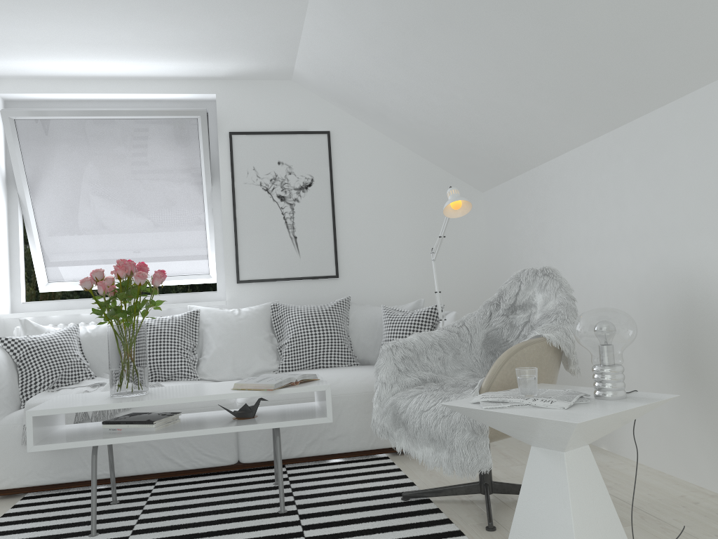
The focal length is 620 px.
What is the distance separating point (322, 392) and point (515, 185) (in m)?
2.16

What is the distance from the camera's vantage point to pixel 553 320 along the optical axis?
2537 millimetres

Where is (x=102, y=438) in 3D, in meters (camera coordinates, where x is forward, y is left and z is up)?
(2.48, 1.03, -0.68)

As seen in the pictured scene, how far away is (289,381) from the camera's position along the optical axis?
2.67 meters

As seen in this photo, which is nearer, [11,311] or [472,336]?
[472,336]

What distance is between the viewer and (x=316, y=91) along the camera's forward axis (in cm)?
448

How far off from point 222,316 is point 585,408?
261 cm

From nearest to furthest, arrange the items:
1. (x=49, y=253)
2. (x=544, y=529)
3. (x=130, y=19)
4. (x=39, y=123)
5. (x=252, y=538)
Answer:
(x=544, y=529), (x=252, y=538), (x=130, y=19), (x=39, y=123), (x=49, y=253)

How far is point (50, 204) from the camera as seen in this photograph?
436 centimetres

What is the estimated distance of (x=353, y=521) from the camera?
244 cm

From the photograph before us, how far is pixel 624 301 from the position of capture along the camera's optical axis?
10.0ft

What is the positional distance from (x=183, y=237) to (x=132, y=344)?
81.8 inches

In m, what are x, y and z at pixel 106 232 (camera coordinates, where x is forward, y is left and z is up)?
(4.53, 1.84, 0.27)

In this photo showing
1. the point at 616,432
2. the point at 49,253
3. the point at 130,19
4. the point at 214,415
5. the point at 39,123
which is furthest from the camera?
the point at 49,253

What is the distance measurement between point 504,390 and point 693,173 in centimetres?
127

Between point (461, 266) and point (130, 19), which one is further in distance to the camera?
point (461, 266)

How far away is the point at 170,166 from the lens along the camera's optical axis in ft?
14.4

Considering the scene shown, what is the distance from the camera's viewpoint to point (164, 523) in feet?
8.37

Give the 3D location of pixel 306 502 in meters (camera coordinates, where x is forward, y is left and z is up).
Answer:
(2.70, 0.23, -1.01)

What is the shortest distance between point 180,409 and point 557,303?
1.94 metres

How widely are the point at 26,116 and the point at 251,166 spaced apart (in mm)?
1470

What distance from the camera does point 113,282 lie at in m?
2.85

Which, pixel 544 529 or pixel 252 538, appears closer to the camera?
pixel 544 529
